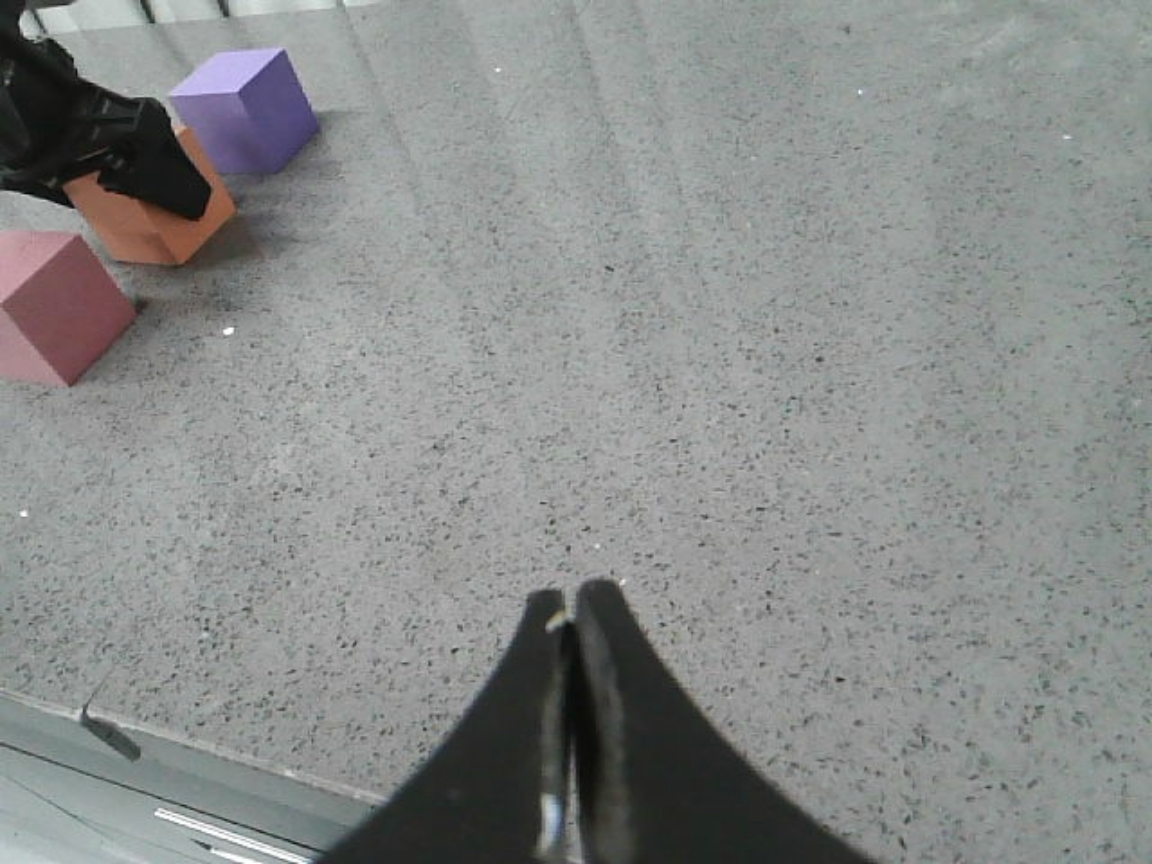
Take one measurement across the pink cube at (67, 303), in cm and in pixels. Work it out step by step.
Physical span ≈ 8.0 cm
Edge pixels: (67, 233), (67, 384)
Span in pixels = 384 - 233 = 151 px
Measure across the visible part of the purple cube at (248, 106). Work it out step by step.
Physical span ≈ 8.6 cm
Edge pixels: (213, 56), (287, 162)
Span in pixels = √((287 - 213)² + (162 - 56)²) = 129 px
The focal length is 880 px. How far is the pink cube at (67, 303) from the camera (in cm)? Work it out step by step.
Depth = focal length × physical span / span in pixels = 880 × 8.0 / 151 = 46.6 cm
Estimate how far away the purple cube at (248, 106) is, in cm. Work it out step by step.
Depth = focal length × physical span / span in pixels = 880 × 8.6 / 129 = 58.7 cm
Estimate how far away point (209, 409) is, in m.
0.445
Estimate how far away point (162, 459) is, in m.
0.426
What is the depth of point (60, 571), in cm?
38.9
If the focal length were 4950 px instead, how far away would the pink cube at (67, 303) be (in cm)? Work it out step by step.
Depth = focal length × physical span / span in pixels = 4950 × 8.0 / 151 = 262.3 cm
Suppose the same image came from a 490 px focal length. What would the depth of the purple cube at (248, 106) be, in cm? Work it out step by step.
Depth = focal length × physical span / span in pixels = 490 × 8.6 / 129 = 32.7 cm
